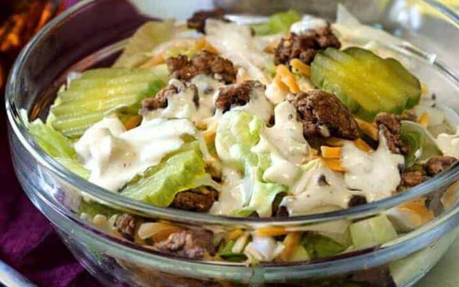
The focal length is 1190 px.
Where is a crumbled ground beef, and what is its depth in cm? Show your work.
Location: (324, 115)
Edge pixels: (288, 95), (359, 135)
Span in pixels = √((359 − 288)² + (135 − 95)²) = 81 px
Actual span ≈ 3.0 cm
Depth = focal length × actual span / span in pixels = 1190 × 3.0 / 81 = 44.1 cm
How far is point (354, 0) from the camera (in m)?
0.578
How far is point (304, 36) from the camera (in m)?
0.499
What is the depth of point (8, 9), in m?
0.590
